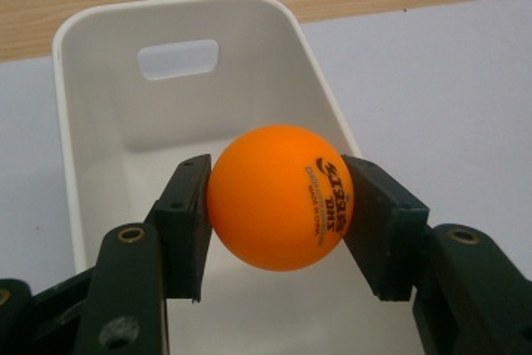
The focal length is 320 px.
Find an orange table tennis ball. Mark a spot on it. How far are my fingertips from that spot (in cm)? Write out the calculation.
Where the fingertips would meet: pixel (271, 183), depth ≈ 11.2 cm
Orange table tennis ball: pixel (280, 187), depth ≈ 8.3 cm
Ahead = object depth - fingertip depth = 8.3 - 11.2 = -2.9 cm
Right of the fingertips ≈ 0.0 cm
Down from the fingertips ≈ 0.0 cm
Straight-line distance = sqrt(ahead^2 + right^2 + down^2) = sqrt((-2.9)^2 + 0.0^2 + 0.0^2) = 2.9 cm
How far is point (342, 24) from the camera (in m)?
0.293
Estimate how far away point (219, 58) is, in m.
0.170
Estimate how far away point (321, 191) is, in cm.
8.3
